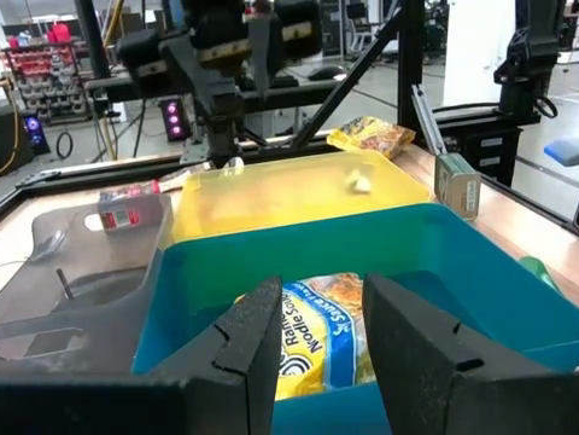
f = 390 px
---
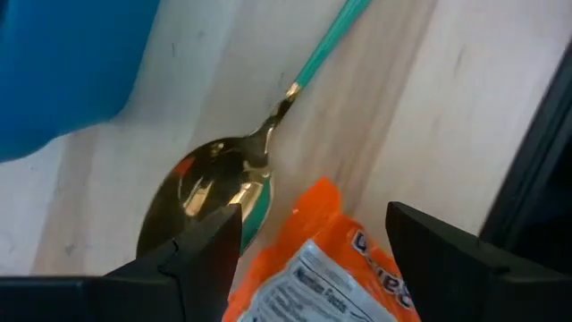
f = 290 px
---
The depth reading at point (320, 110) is 12.5 cm.
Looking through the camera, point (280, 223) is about 12.9 cm away.
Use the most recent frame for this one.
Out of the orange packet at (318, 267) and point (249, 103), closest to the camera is the orange packet at (318, 267).
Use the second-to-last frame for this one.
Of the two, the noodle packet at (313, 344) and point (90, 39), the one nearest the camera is the noodle packet at (313, 344).
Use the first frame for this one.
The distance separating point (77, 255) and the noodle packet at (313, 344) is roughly 31.1 cm.
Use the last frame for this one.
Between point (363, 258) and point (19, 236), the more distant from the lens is point (19, 236).
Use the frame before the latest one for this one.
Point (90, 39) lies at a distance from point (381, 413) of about 125.7 cm.
